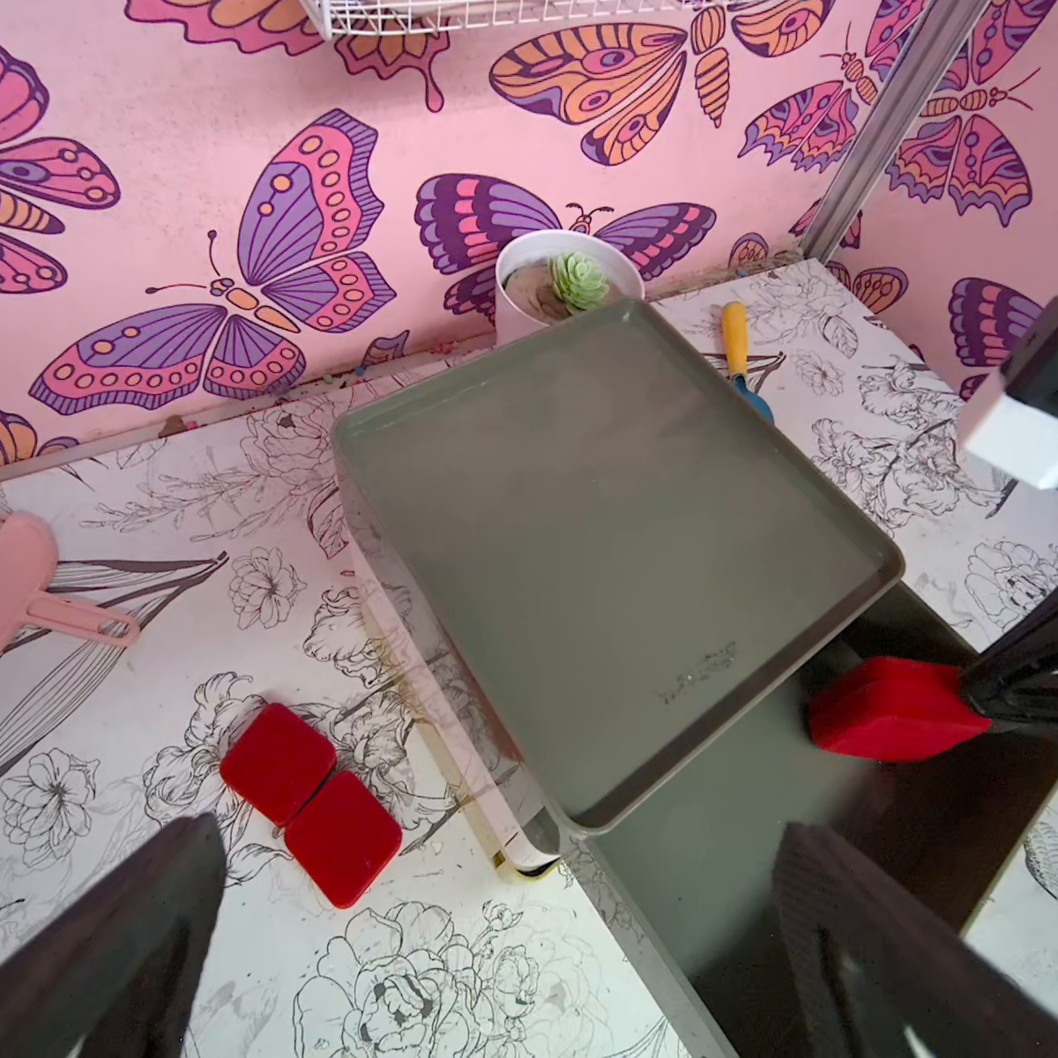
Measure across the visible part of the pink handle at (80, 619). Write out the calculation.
True span ≈ 8.3 cm
Opposite edges: (25, 606), (138, 634)
Apparent span = √((138 - 25)² + (634 - 606)²) = 116 px
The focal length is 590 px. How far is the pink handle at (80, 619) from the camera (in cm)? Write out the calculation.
Depth = focal length × true span / apparent span = 590 × 8.3 / 116 = 42.2 cm
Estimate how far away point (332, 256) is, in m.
0.506
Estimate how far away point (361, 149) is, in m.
0.456
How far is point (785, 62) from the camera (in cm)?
56.9
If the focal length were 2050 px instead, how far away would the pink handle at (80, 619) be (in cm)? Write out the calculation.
Depth = focal length × true span / apparent span = 2050 × 8.3 / 116 = 146.7 cm
